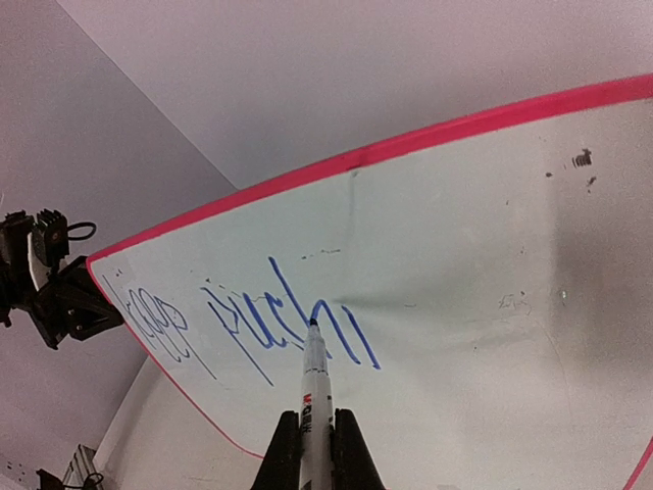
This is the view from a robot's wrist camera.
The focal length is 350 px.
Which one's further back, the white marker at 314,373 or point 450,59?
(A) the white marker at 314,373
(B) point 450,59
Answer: (B) point 450,59
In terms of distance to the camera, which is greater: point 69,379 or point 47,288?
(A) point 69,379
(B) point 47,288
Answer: (A) point 69,379
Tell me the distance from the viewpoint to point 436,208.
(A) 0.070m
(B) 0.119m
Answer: (B) 0.119m
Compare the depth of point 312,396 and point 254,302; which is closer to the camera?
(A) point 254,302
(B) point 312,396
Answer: (B) point 312,396
